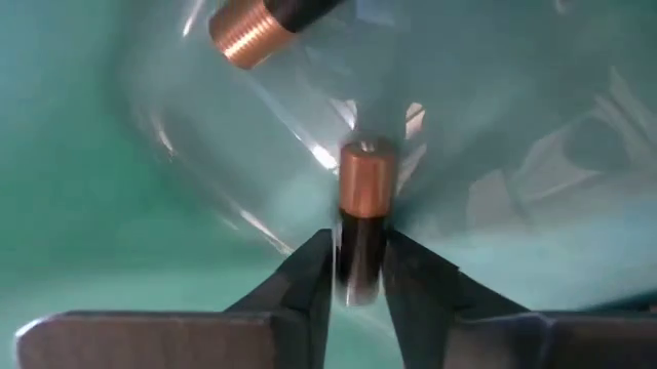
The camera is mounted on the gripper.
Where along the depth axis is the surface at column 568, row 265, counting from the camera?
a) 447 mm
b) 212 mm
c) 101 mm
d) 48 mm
c
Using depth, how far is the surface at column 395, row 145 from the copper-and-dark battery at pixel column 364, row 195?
16 mm
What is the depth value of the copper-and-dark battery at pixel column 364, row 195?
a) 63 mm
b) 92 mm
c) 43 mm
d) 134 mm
b
